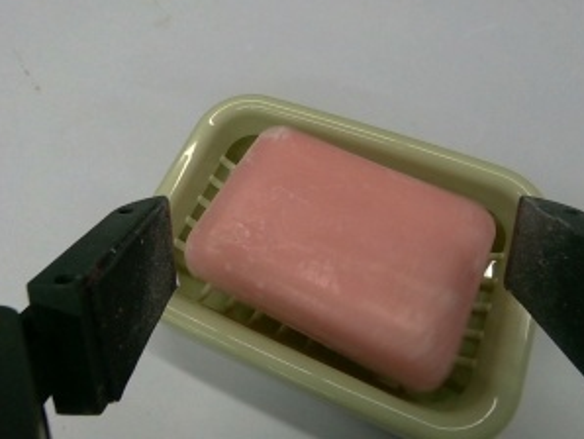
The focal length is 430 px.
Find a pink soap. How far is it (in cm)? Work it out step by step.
Pixel: (338, 243)
Edge pixels: (223, 186), (469, 309)
Span in pixels = √((469 - 223)² + (309 - 186)²) = 275 px
Real span ≈ 7.5 cm
Distance = focal length × real span / span in pixels = 430 × 7.5 / 275 = 11.7 cm
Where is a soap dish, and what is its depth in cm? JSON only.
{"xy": [469, 408], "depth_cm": 10.9}
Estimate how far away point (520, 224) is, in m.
0.094
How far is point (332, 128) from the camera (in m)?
0.147
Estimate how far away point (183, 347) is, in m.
0.152
